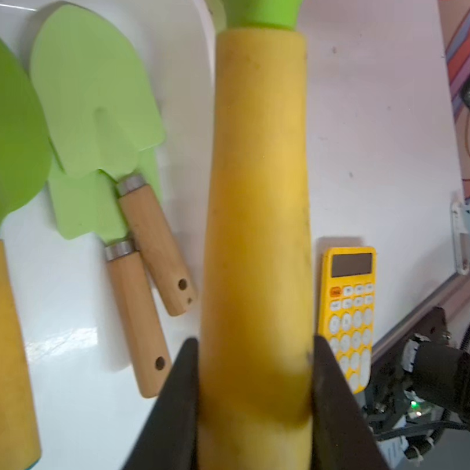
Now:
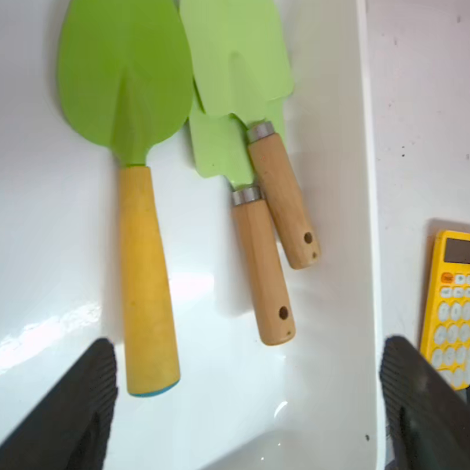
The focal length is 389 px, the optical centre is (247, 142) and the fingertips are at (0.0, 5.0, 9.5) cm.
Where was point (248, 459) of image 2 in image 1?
out of view
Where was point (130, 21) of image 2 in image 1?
out of view
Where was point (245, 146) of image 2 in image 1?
[115, 200]
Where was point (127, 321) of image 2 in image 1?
out of view
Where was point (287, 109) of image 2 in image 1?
[160, 156]
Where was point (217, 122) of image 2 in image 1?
[81, 180]
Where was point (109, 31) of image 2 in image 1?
out of view
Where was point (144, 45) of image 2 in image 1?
out of view
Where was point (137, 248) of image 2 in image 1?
out of view
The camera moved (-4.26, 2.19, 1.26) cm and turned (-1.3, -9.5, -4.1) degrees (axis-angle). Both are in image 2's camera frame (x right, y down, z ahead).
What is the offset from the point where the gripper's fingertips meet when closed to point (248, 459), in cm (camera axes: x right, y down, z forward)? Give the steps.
Same point in image 1: out of view, so can't triangulate
Depth by eye ≈ 24.3 cm
Right of the camera ≈ 0.1 cm
Down from the camera ≈ 18.6 cm
Offset = (right, down, depth) − fingertips = (0.1, 18.6, 24.3) − (0.0, 5.0, 9.5) = (0.1, 13.6, 14.8) cm
Between the fingers? no
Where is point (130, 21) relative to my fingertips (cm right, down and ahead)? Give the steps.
Same point in image 1: out of view, so can't triangulate
Depth by eye ≈ 20.8 cm
Right of the camera ≈ -6.3 cm
Down from the camera ≈ -6.0 cm
Offset = (right, down, depth) − fingertips = (-6.3, -6.0, 20.8) − (0.0, 5.0, 9.5) = (-6.3, -11.0, 11.3) cm
Between the fingers? no
